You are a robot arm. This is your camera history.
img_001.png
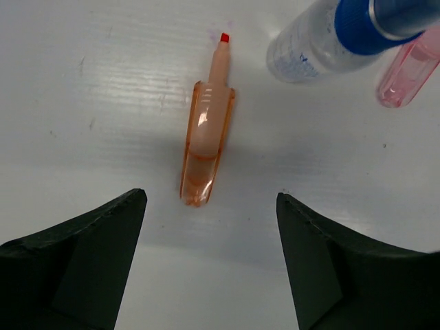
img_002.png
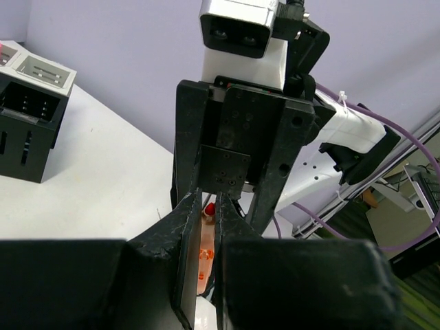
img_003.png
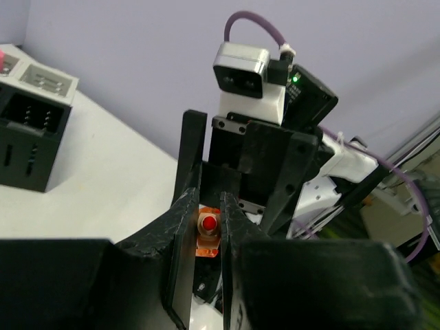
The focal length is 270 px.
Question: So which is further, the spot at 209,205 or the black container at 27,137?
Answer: black container at 27,137

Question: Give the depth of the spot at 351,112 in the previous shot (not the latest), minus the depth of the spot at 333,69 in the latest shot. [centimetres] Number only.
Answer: -23.3

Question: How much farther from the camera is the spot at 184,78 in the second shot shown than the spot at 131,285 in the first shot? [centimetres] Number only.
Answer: 50.1

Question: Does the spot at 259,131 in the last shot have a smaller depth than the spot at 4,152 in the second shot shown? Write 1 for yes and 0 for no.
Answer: 1

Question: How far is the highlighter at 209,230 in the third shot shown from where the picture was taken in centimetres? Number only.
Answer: 13.6

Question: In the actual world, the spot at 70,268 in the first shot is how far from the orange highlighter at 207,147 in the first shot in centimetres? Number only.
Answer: 11.3

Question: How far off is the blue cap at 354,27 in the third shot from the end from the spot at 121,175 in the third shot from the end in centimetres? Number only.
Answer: 16.1

